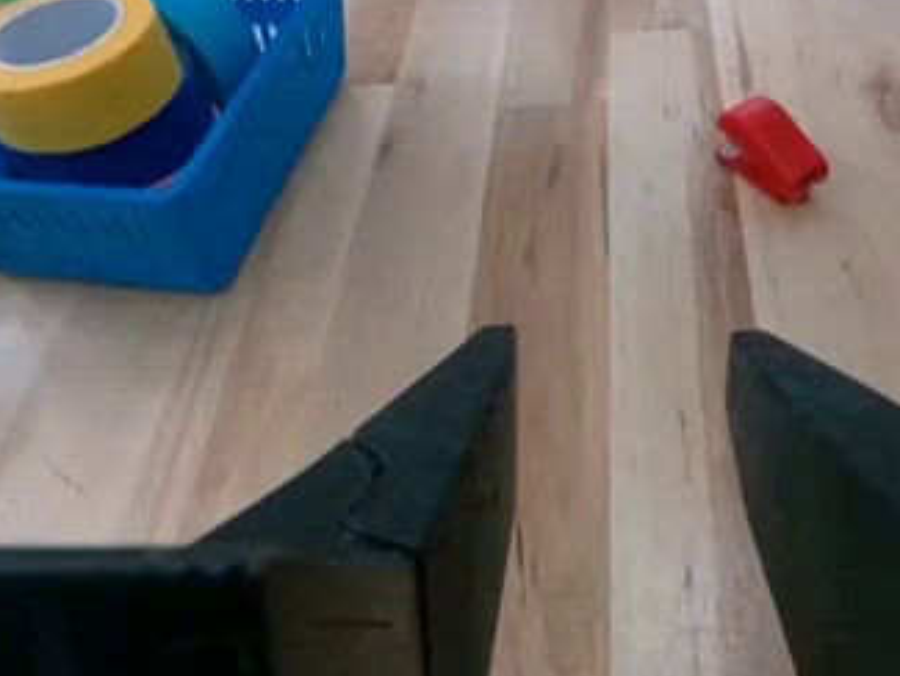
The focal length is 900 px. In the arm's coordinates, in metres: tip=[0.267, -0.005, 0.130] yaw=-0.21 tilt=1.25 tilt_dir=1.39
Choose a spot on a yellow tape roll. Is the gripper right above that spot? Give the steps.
Yellow tape roll: at (70, 70)
Where the gripper would land: below the image
Error right in the image ≈ -0.160 m
Error up in the image ≈ 0.167 m
Image right, in the arm's axes = (cos(yaw), sin(yaw)) = (cos(-0.21), sin(-0.21)) = (0.978, -0.208)
Image up, in the arm's axes = (-sin(yaw), cos(yaw)) = (0.208, 0.978)
Move = error right * image right + error up * image up = -0.160 * (0.978, -0.208) + 0.167 * (0.208, 0.978) = (-0.122, 0.197) m
Target = tip + move = (0.267, -0.005) + (-0.122, 0.197) = (0.145, 0.192) m
Distance to move = sqrt((-0.122)^2 + 0.197^2) = 0.232 m
Lined up (within 0.02 m)? 0.232 >= 0.02, so no
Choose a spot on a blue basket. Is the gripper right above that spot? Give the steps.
Blue basket: at (164, 236)
Where the gripper would land: below the image
Error right in the image ≈ -0.137 m
Error up in the image ≈ 0.140 m
Image right, in the arm's axes = (cos(yaw), sin(yaw)) = (cos(-0.21), sin(-0.21)) = (0.978, -0.208)
Image up, in the arm's axes = (-sin(yaw), cos(yaw)) = (0.208, 0.978)
Move = error right * image right + error up * image up = -0.137 * (0.978, -0.208) + 0.140 * (0.208, 0.978) = (-0.105, 0.165) m
Target = tip + move = (0.267, -0.005) + (-0.105, 0.165) = (0.162, 0.160) m
Distance to move = sqrt((-0.105)^2 + 0.165^2) = 0.196 m
Lined up (within 0.02 m)? 0.196 >= 0.02, so no
